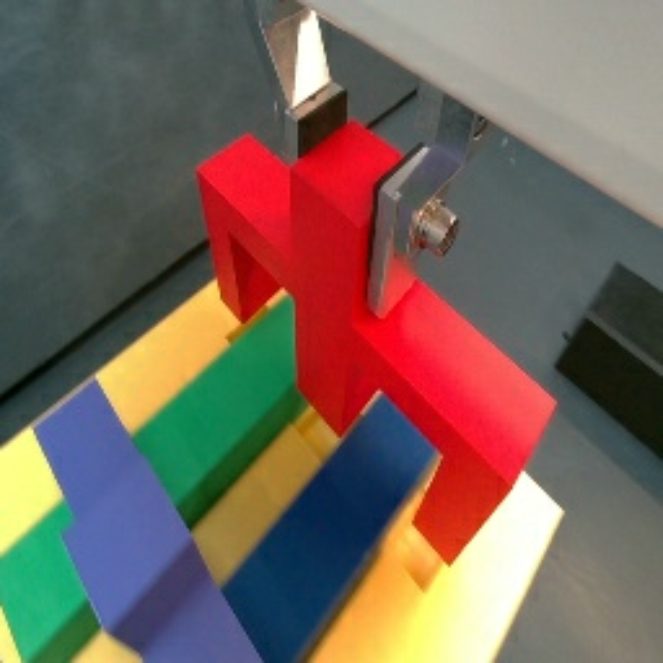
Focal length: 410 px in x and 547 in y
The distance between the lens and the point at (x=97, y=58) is 0.313 metres.
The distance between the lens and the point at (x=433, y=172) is 0.106 metres.
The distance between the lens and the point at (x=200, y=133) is 0.361 metres.
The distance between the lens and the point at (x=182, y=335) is 0.259 metres.
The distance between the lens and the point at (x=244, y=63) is 0.382 metres.
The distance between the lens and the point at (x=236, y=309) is 0.215 metres.
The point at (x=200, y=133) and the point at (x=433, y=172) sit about 0.308 metres from each other.
